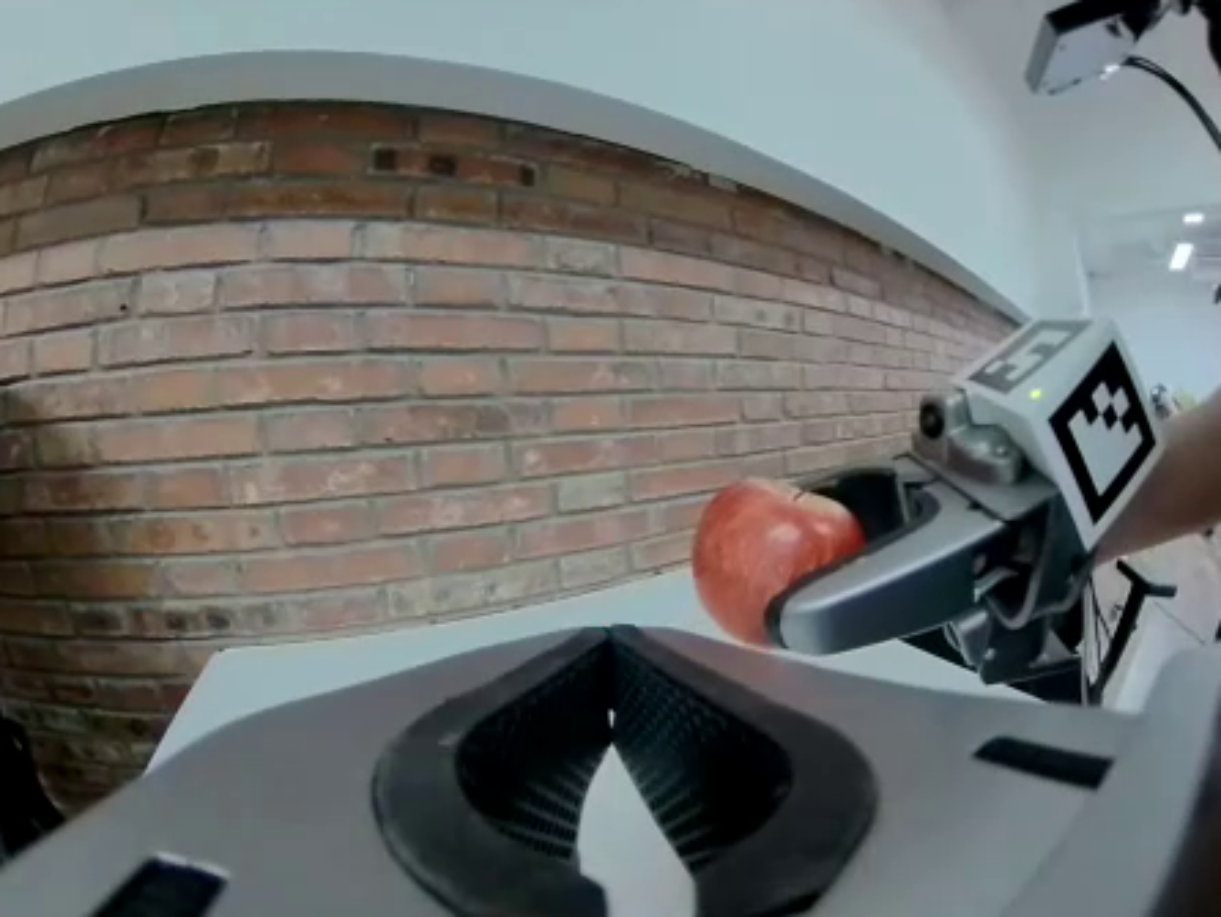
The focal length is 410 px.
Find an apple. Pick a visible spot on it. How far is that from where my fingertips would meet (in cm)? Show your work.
Where the fingertips would meet: pixel (640, 629), depth ≈ 11.0 cm
Apple: pixel (762, 535), depth ≈ 14.7 cm
Forward = object depth − fingertip depth = 14.7 − 11.0 = 3.7 cm
Right of the fingertips ≈ 4.8 cm
Down from the fingertips ≈ -1.8 cm
Straight-line distance = √(forward² + right² + down²) = √(3.7² + 4.8² + (-1.8)²) = 6.3 cm
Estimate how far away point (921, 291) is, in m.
1.096
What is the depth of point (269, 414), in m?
0.426
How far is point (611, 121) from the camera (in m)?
0.494
